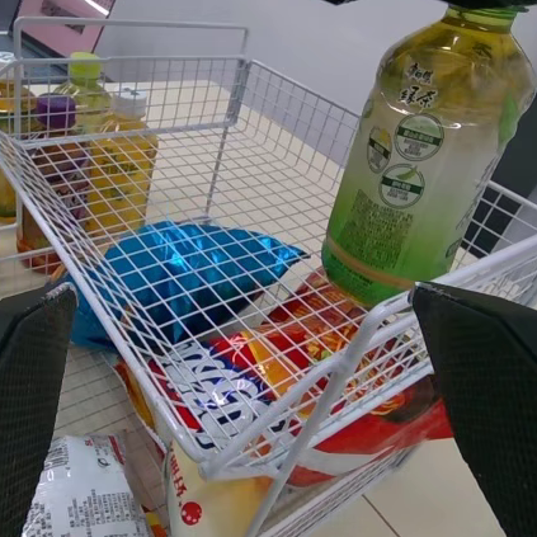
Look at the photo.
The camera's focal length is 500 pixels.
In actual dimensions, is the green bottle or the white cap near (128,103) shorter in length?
white cap

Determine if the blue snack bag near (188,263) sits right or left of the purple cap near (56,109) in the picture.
right

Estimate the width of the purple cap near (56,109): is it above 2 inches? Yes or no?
No

